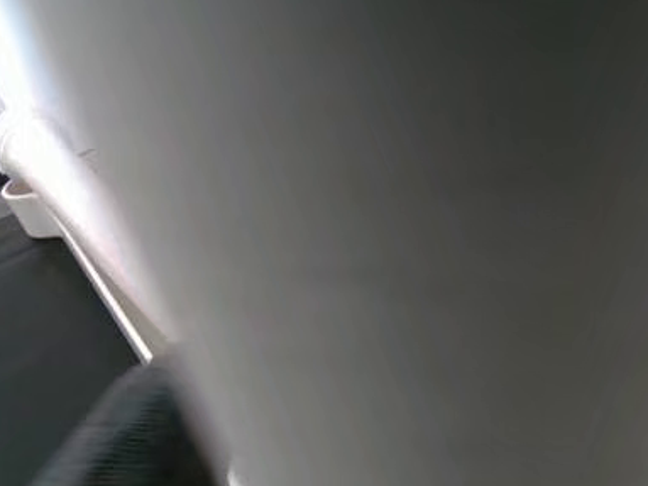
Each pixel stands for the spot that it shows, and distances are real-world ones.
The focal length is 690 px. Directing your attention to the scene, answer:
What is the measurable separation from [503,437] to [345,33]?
0.136ft

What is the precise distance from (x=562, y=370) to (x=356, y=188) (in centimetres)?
2.7

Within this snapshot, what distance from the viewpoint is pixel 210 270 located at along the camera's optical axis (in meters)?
0.079

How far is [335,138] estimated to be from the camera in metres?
0.073

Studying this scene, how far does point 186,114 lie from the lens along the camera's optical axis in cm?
7.7

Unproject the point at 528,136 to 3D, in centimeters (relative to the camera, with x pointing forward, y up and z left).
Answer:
(5.7, 0.9, -1.7)

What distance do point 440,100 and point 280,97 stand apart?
0.71 inches

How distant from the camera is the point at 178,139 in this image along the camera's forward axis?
78 mm

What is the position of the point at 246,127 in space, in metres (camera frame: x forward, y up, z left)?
(0.076, 0.012, 0.008)

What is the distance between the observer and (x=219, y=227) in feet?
0.258

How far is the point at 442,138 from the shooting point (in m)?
0.062

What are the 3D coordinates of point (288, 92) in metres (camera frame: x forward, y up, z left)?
(0.073, 0.015, 0.004)

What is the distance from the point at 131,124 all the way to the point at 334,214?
0.023 metres

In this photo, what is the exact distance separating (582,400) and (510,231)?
0.057 ft

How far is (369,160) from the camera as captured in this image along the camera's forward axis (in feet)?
0.236

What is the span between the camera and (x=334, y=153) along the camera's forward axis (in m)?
0.073

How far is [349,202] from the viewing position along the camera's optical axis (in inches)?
2.87
